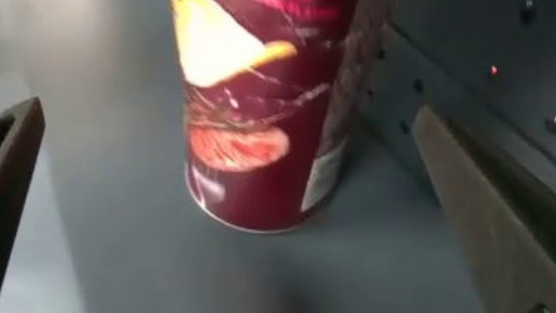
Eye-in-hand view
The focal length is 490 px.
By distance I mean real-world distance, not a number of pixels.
* **point-to-point distance the spot at pixel (144,217)–the spot at pixel (103,94):** 3.3 inches
* **the spot at pixel (103,94) camera distance:** 10.3 inches
* **distance camera to the spot at pixel (285,171):** 7.3 inches
* **distance camera to the spot at pixel (335,77):** 6.1 inches
* **nearer the camera, the spot at pixel (144,217) or the spot at pixel (510,195):** the spot at pixel (510,195)
* **which farther the spot at pixel (46,162) vs the spot at pixel (537,203):** the spot at pixel (46,162)
* **distance between the spot at pixel (285,171) and the spot at pixel (46,162):** 5.1 inches
